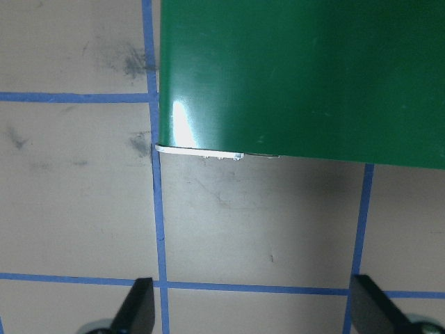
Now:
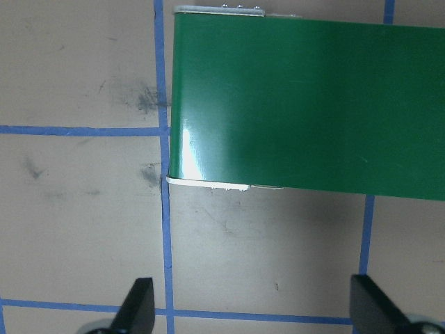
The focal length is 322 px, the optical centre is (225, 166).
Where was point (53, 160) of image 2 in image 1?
[37, 129]
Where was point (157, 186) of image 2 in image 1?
[147, 156]
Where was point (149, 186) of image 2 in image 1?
[139, 156]
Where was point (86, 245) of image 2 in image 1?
[75, 217]
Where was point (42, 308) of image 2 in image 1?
[33, 281]
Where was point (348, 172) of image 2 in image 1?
[349, 140]
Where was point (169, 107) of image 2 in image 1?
[158, 71]
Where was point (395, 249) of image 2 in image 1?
[394, 220]
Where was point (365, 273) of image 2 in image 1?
[361, 244]
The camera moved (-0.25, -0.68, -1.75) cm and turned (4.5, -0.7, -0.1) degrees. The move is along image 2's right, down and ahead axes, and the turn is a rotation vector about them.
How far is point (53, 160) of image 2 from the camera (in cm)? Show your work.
Match in image 1: (37, 129)
Lens distortion: small
Corrected for the turn = (37, 129) rotated by (-4.5, 0.7, 0.1) degrees = (43, 154)
Shift in x = 43 - 53 = -10 px
Pixels from centre = 43 - 225 = -182 px
Depth = (focal length × move right - pixels from centre × move ahead) / shift = (322 × (-0.25) - (-182) × (-1.75)) / (-10) = (-80.5 - 318.5) / (-10) = -399 / (-10) = 39.9 cm
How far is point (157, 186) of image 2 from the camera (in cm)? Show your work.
Match in image 1: (147, 156)
Lens distortion: small
Corrected for the turn = (147, 156) rotated by (-4.5, 0.7, 0.1) degrees = (151, 181)
Shift in x = 151 - 157 = -6 px, too small to triangulate
Depth by eye ≈ 39.1 cm
